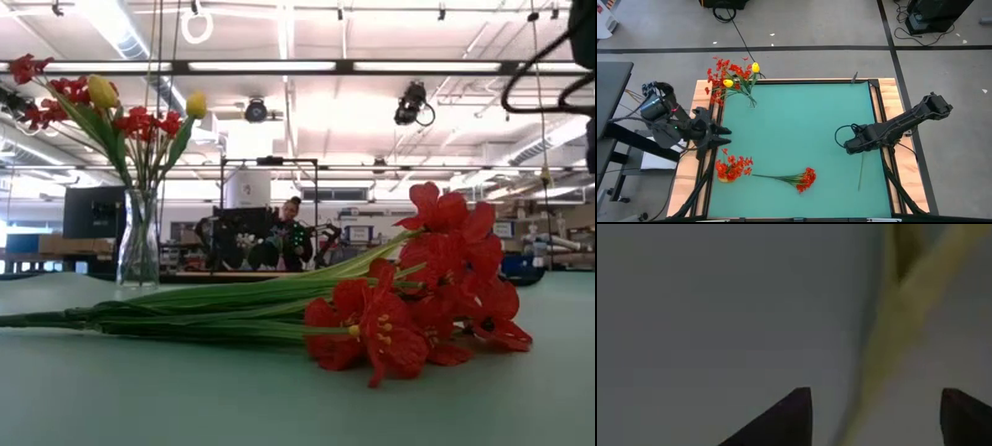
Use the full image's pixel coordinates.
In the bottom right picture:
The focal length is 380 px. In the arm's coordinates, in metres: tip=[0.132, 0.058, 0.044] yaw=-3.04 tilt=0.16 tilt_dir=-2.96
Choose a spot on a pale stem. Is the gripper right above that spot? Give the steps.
Pale stem: at (894, 324)
Spot straight below the gripper: (850, 342)
Gap right in the image ≈ 0.018 m
Gap up in the image ≈ 0.007 m
Image right, in the arm's axes = (cos(yaw), sin(yaw)) = (cos(-3.04), sin(-3.04)) = (-0.995, -0.101)
Image up, in the arm's axes = (-sin(yaw), cos(yaw)) = (0.101, -0.995)
Move = gap right × image right + gap up × image up = 0.018 × (-0.995, -0.101) + 0.007 × (0.101, -0.995) = (-0.017, -0.009) m
Goal = tip + move = (0.132, 0.058) + (-0.017, -0.009) = (0.115, 0.049) m
Length of the move = √((-0.017)² + (-0.009)²) = 0.019 m
Lined up (within 0.02 m)? 0.019 < 0.02, so yes
